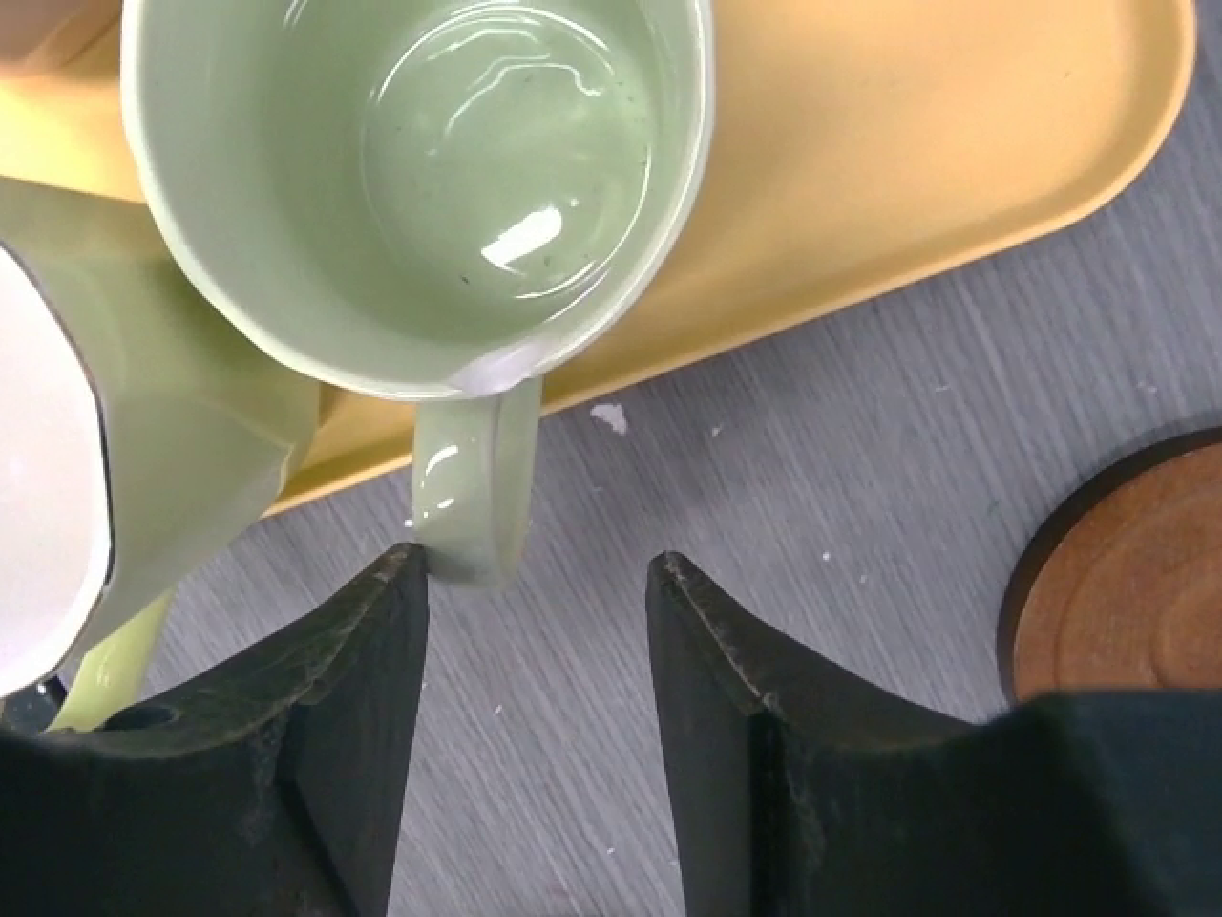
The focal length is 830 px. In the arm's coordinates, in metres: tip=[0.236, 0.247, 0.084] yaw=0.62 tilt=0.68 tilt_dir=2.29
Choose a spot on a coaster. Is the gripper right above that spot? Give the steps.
Coaster: at (1194, 568)
Going straight down, the gripper lands at: (561, 482)
Gap right in the picture ~ 0.157 m
Gap up in the picture ~ -0.016 m
Picture right, in the arm's axes = (cos(yaw), sin(yaw)) = (cos(0.62), sin(0.62)) = (0.814, 0.581)
Picture up, in the arm's axes = (-sin(yaw), cos(yaw)) = (-0.581, 0.814)
Move = gap right * picture right + gap up * picture up = 0.157 * (0.814, 0.581) + (-0.016) * (-0.581, 0.814) = (0.137, 0.078) m
Target = tip + move = (0.236, 0.247) + (0.137, 0.078) = (0.373, 0.325) m
Distance to move = sqrt(0.137**2 + 0.078**2) = 0.158 m
Lined up (within 0.02 m)? 0.158 >= 0.02, so no
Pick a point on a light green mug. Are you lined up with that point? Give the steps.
Light green mug: at (422, 161)
Going straight down, the gripper lands at: (561, 482)
Gap right in the picture ~ -0.031 m
Gap up in the picture ~ 0.080 m
Picture right, in the arm's axes = (cos(yaw), sin(yaw)) = (cos(0.62), sin(0.62)) = (0.814, 0.581)
Picture up, in the arm's axes = (-sin(yaw), cos(yaw)) = (-0.581, 0.814)
Move = gap right * picture right + gap up * picture up = -0.031 * (0.814, 0.581) + 0.080 * (-0.581, 0.814) = (-0.072, 0.047) m
Target = tip + move = (0.236, 0.247) + (-0.072, 0.047) = (0.164, 0.294) m
Distance to move = sqrt((-0.072)**2 + 0.047**2) = 0.086 m
Lined up (within 0.02 m)? 0.086 >= 0.02, so no
